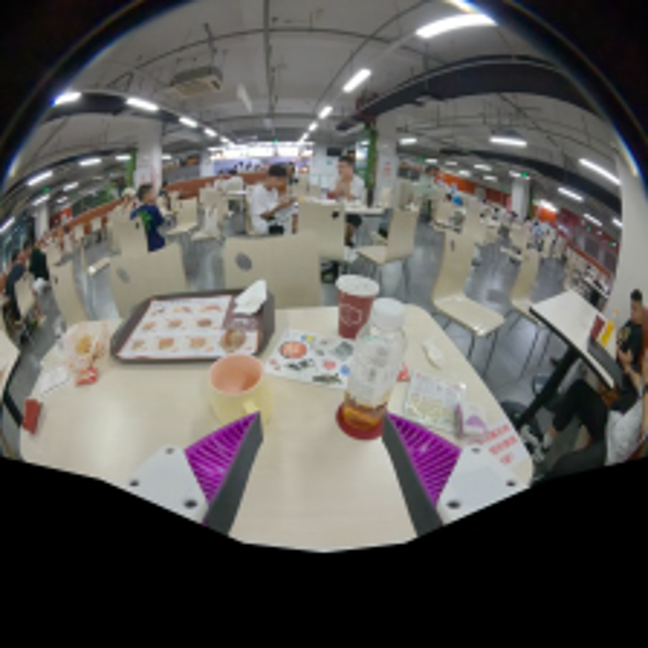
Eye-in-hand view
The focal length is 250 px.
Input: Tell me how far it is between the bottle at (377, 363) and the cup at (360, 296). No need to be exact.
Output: 23 cm
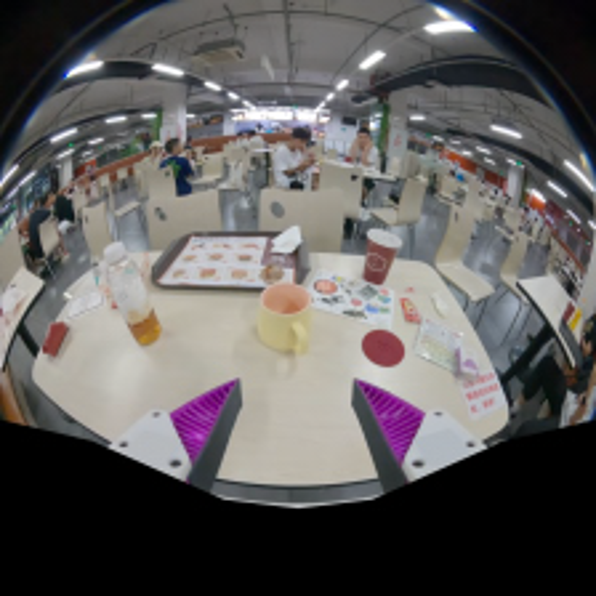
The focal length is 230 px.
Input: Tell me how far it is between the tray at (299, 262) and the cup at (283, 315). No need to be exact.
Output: 28 cm
